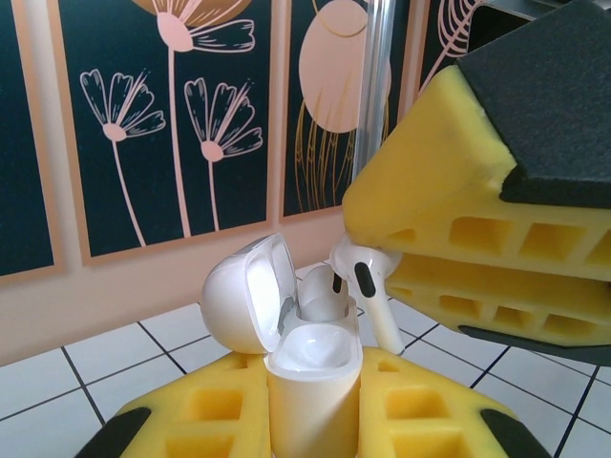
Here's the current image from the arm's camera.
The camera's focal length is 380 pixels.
Measured from the camera, the surface at (158, 31) sits behind the white charging case at (313, 368) by 16.7 in.
Along the camera's viewing axis, the seated earbud at (322, 292) is 3.9 in out.
In camera coordinates, the surface at (496, 109) has a depth of 2.6 in.
The distance between the camera and the held earbud at (368, 276) comes out to 3.3 in.
The surface at (400, 152) sits 3.2 in from the camera.
The surface at (171, 19) is at a depth of 20.0 in.
In camera coordinates, the surface at (565, 256) has a depth of 2.7 in.
The z-distance from the camera to the surface at (540, 102) is 2.6 in.
